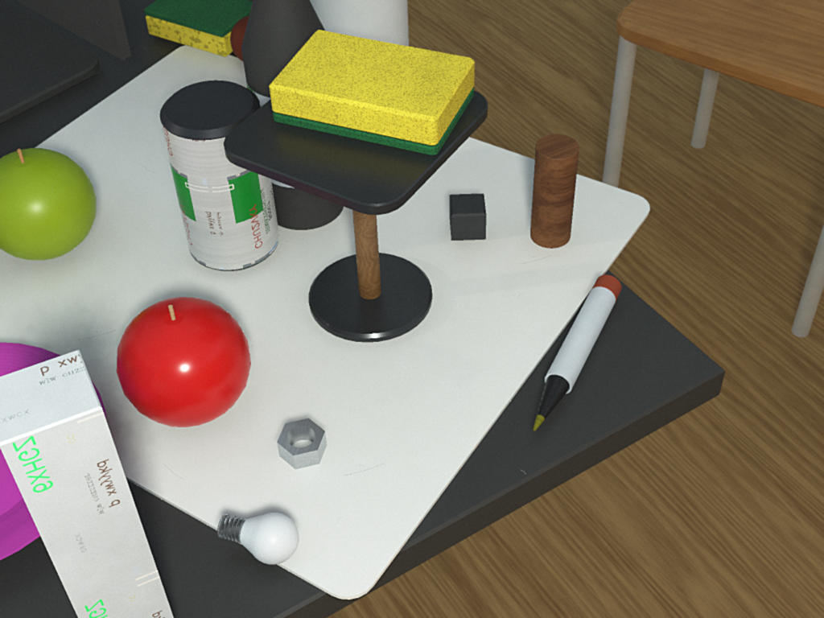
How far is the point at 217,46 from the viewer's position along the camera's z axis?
0.988 metres

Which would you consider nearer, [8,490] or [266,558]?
[266,558]

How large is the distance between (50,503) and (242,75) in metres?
0.578

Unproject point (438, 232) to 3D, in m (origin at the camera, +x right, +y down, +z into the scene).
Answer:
(0.020, -0.056, 0.813)

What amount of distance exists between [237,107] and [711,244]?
145.2 cm

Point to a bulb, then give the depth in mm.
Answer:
(262,535), 597 mm

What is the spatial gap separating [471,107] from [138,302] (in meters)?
0.275

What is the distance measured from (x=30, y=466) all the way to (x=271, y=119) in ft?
0.934

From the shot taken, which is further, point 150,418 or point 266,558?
point 150,418

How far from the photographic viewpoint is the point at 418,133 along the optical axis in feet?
2.052

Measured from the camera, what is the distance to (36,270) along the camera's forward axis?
795 millimetres

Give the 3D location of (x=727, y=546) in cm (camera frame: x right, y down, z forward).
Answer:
(44.4, 33.5, 155.3)

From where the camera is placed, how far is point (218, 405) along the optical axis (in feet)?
2.150

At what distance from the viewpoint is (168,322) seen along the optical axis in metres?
0.647

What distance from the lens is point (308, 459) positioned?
65.7 centimetres

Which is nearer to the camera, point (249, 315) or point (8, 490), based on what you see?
point (8, 490)

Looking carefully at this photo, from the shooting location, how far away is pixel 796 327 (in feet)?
6.012

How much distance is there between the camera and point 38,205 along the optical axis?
75.1cm

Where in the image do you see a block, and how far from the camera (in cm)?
[467,216], 78.9 cm
